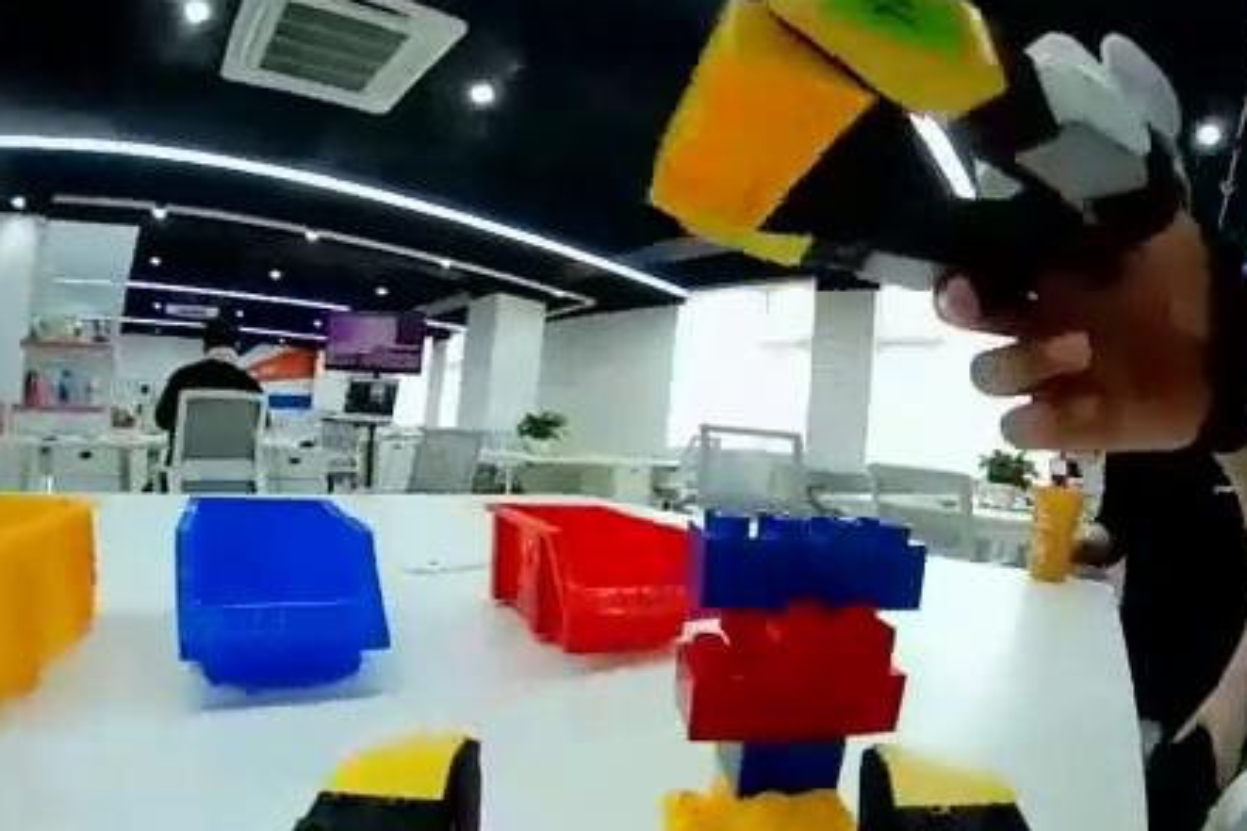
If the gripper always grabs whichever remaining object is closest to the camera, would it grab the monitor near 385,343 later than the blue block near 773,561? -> yes
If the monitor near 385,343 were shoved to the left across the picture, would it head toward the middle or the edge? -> the edge
